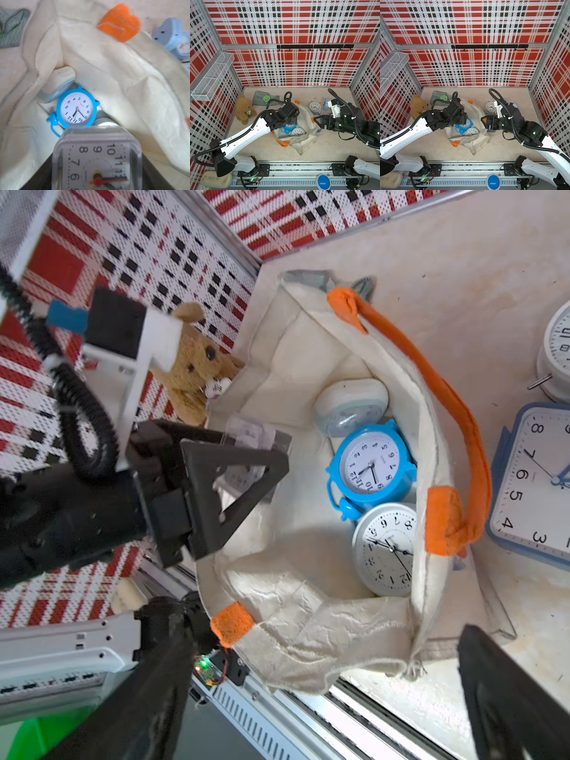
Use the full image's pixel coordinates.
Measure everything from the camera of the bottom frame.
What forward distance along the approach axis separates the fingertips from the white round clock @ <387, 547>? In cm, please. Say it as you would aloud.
twenty-four centimetres
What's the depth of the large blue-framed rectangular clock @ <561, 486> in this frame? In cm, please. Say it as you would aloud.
thirty-two centimetres
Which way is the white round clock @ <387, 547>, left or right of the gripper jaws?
right
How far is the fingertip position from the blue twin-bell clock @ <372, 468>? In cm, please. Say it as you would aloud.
thirty-five centimetres
